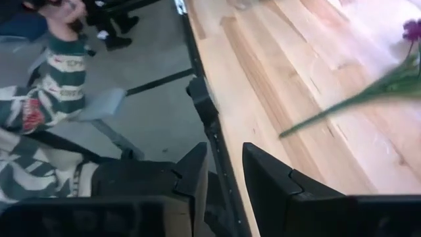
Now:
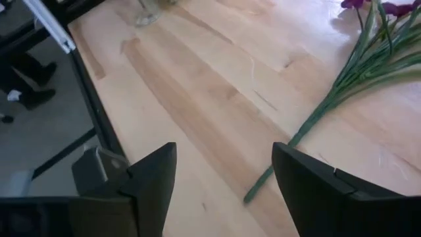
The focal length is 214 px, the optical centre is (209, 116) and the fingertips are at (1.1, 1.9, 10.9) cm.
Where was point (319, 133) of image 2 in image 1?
[342, 114]
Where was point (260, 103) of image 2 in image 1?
[310, 85]
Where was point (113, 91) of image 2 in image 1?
[209, 50]
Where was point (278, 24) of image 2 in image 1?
[346, 37]
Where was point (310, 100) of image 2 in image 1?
[345, 93]
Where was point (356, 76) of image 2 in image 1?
[385, 86]
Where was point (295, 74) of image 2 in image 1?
[344, 74]
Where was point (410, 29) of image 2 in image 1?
out of view
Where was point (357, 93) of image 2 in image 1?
[381, 98]
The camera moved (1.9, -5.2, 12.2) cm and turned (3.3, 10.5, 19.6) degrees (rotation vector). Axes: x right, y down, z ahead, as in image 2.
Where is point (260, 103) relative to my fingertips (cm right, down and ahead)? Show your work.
Match in image 1: (310, 85)
Lens distortion: small
Without the rotation = (310, 85) rotated by (-3.3, -10.5, -19.6) degrees = (253, 75)
Disparity in y = 75 − 103 = -28 px
Pixels from centre = 75 − 116 = -41 px
Depth = (focal length × move down − pixels from centre × move ahead) ÷ disparity = (214 × (-5.2) − (-41) × 12.2) ÷ (-28) = (-1112.8 − (-500.2)) ÷ (-28) = -612.6 ÷ (-28) = 21.9 cm
Right of the camera = (x − centre x) × depth ÷ focal length = (260 − 209) × 21.9 ÷ 214 = 5.2 cm
Down from the camera = (y − centre y) × depth ÷ focal length = (103 − 116) × 21.9 ÷ 214 = -1.3 cm
Offset = (right, down, depth) − fingertips = (5.2, -1.3, 21.9) − (1.1, 1.9, 10.9) = (4.1, -3.2, 11.0) cm
If I closed now, would that point be between the fingertips? no
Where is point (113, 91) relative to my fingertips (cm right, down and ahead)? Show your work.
Match in image 1: (209, 50)
Lens distortion: small
Without the rotation = (209, 50) rotated by (-3.3, -10.5, -19.6) degrees = (150, 72)
Disparity in x = 150 − 113 = 37 px
Pixels from centre = 150 − 209 = -59 px
Depth = (focal length × move right − pixels from centre × move ahead) ÷ disparity = (214 × 1.9 − (-59) × 12.2) ÷ 37 = (406.6 − (-719.8)) ÷ 37 = 1126.4 ÷ 37 = 30.4 cm
Right of the camera = (x − centre x) × depth ÷ focal length = (113 − 209) × 30.4 ÷ 214 = -13.6 cm
Down from the camera = (y − centre y) × depth ÷ focal length = (91 − 116) × 30.4 ÷ 214 = -3.6 cm
Offset = (right, down, depth) − fingertips = (-13.6, -3.6, 30.4) − (1.1, 1.9, 10.9) = (-14.7, -5.5, 19.5) cm
If I closed now, would that point be between the fingertips? no
